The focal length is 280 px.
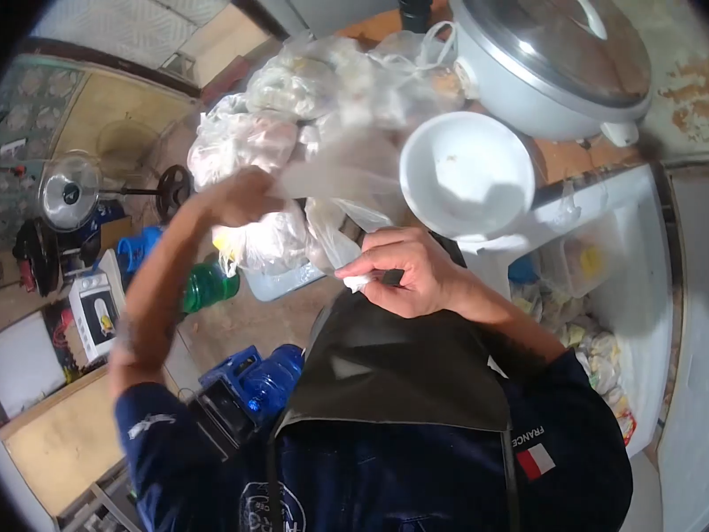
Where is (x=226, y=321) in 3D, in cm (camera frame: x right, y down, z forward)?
(-86.5, 36.0, 167.7)

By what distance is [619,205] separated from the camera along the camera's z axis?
476 millimetres

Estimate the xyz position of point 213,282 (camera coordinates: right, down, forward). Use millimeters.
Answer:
(-833, 89, 1465)

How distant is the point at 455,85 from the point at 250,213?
0.500 meters

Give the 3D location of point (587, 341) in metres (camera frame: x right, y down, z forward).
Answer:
(0.964, 0.305, 0.800)

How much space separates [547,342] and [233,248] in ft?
2.098

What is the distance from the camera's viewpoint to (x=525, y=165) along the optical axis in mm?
438

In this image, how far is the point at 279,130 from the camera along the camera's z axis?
50.5 centimetres

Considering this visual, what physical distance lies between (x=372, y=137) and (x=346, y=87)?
13.5 centimetres

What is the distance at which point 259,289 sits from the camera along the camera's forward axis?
2.358ft

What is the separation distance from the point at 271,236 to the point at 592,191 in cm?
75.5

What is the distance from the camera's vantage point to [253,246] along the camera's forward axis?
1.960ft

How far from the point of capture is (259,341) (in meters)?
1.647

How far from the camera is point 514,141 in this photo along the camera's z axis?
440 mm

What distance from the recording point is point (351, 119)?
1.777 feet

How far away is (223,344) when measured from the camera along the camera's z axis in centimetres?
173.8

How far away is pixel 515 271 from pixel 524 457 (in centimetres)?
88.4
